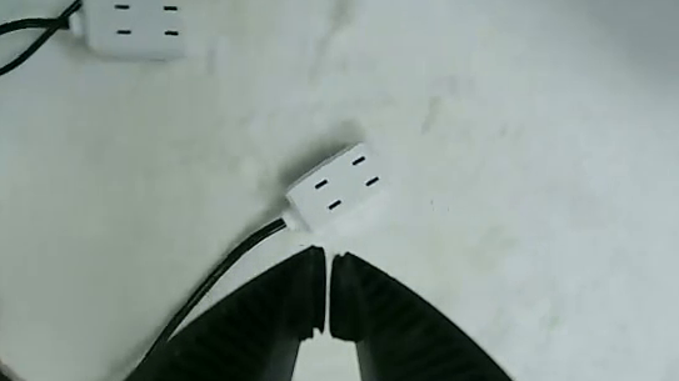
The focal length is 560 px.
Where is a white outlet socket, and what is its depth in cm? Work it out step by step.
Position in the image: (338, 192)
Edges: (296, 214), (373, 159)
Size in pixels = sqrt((373 - 296)^2 + (214 - 159)^2) = 95 px
Real size ≈ 4.8 cm
Depth = focal length * real size / size in pixels = 560 * 4.8 / 95 = 28.3 cm
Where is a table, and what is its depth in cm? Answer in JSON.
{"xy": [548, 146], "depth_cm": 29.3}
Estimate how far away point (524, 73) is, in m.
0.293
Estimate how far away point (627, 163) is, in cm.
29.5
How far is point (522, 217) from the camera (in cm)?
29.2
